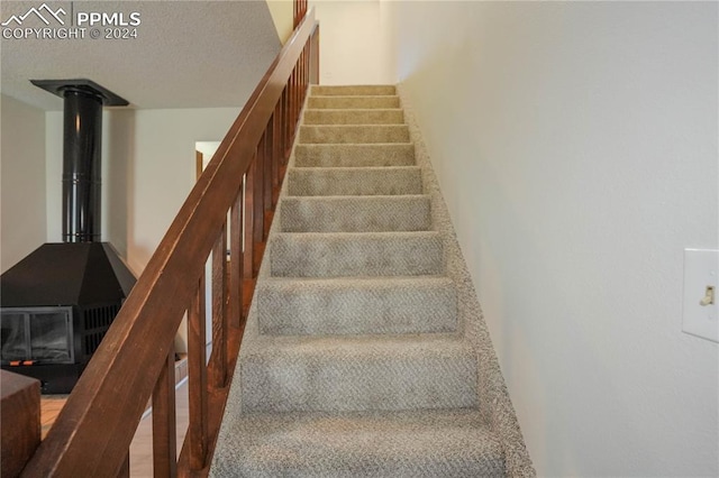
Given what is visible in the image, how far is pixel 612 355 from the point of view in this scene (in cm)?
67

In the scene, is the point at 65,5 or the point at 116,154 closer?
the point at 65,5

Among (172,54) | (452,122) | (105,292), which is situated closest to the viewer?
(452,122)

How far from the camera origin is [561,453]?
849 mm

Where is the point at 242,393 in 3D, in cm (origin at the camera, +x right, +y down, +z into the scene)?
(-36, 48, 121)

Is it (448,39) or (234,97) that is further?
(234,97)

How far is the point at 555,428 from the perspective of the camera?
0.87m

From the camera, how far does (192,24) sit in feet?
6.91

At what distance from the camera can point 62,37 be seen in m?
2.18

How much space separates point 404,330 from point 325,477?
1.90 feet

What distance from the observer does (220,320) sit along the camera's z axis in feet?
3.54

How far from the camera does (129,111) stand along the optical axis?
3.68 metres

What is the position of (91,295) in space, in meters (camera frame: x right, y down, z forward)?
(-1.99, 0.42, 2.91)

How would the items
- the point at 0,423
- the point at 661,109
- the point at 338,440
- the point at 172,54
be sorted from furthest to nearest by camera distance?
the point at 172,54, the point at 338,440, the point at 661,109, the point at 0,423

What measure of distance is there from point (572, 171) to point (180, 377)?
11.1 ft

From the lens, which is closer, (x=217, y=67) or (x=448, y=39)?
(x=448, y=39)

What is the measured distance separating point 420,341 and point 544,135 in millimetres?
774

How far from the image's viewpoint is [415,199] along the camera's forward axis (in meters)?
1.92

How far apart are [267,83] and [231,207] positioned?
622 mm

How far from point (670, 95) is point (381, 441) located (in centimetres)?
97

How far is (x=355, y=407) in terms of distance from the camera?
48.2 inches

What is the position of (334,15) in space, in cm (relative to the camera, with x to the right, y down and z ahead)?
(-32, -286, 499)

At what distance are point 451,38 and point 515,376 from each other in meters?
1.38
